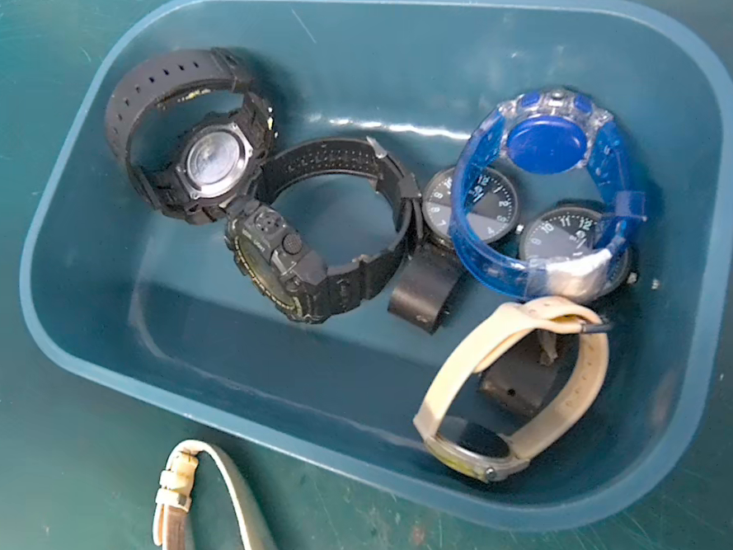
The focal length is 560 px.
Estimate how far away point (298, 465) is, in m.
0.241
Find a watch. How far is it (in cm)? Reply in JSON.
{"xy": [314, 289], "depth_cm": 21.4}
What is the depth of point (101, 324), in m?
0.259
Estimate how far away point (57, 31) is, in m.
0.373
